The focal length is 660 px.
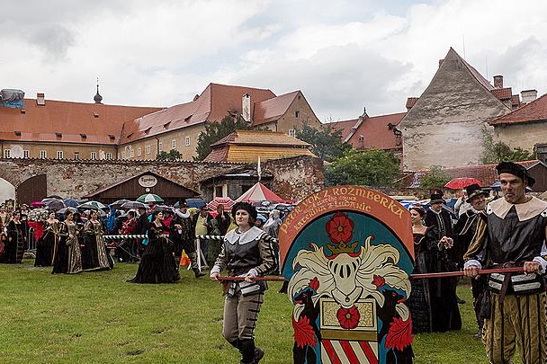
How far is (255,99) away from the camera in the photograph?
79.5 m

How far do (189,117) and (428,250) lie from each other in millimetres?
68461

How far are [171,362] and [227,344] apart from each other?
3.23 feet

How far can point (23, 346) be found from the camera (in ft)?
26.4

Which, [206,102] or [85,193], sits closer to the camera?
[85,193]

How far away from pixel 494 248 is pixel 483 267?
0.19 meters

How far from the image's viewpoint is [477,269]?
4616 mm

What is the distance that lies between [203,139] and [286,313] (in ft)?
172

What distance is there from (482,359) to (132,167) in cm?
2955

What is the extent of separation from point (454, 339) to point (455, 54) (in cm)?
4040

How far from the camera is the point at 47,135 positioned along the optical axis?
79.2 m

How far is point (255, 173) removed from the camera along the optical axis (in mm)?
35180

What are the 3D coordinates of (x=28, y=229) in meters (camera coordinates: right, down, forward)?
(-7.65, 1.50, 20.91)

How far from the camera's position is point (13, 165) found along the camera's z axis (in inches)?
1270

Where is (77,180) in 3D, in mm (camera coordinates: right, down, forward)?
(-9808, -80, 33539)

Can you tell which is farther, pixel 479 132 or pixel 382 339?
pixel 479 132

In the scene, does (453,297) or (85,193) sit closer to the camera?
(453,297)

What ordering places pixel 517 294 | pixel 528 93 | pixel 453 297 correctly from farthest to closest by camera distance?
pixel 528 93, pixel 453 297, pixel 517 294

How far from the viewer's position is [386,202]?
4.67 meters

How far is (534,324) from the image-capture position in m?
4.51

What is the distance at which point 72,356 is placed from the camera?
24.5ft

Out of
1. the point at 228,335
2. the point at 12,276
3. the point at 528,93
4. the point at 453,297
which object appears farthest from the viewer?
the point at 528,93

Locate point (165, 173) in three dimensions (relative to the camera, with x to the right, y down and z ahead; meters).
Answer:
(-5.68, -0.47, 35.12)
